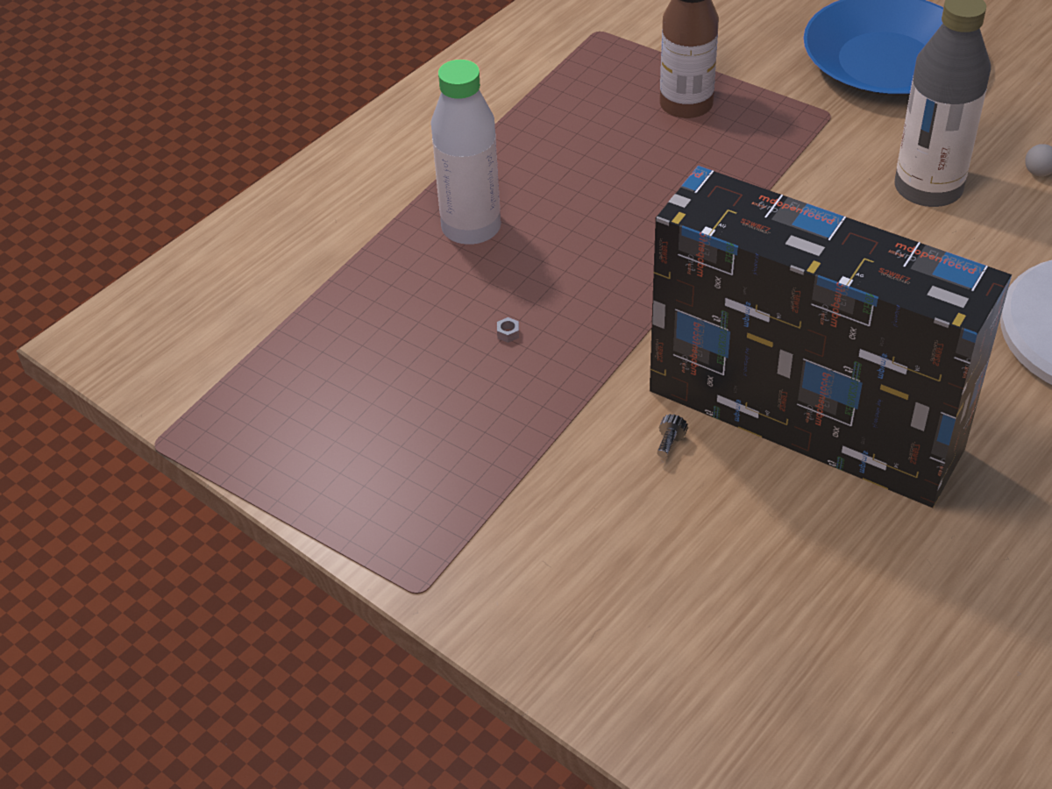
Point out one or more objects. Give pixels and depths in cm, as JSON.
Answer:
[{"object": "bolt", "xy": [671, 432], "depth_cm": 107.4}, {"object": "bottle", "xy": [944, 108], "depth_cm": 117.0}]

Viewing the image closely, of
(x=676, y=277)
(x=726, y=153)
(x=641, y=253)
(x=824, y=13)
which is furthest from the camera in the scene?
(x=824, y=13)

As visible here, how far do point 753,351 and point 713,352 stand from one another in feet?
0.107

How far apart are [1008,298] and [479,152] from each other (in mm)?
406

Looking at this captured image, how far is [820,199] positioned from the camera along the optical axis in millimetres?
1252

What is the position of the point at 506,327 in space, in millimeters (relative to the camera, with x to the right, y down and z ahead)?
(-15, -50, 1162)

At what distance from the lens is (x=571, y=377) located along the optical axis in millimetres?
1128

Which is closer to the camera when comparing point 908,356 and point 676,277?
point 908,356

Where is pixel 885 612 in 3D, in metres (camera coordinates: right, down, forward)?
(0.227, 0.138, 0.984)

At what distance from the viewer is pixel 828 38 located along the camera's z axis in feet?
4.529

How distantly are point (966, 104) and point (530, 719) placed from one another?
574 mm

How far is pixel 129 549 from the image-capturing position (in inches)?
87.57

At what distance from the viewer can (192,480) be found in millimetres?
1084

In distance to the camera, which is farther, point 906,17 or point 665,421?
point 906,17

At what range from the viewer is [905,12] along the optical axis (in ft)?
4.581

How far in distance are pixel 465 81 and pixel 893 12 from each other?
47.6 cm

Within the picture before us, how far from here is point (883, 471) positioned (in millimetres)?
1039

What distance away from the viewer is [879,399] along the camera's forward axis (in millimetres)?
996
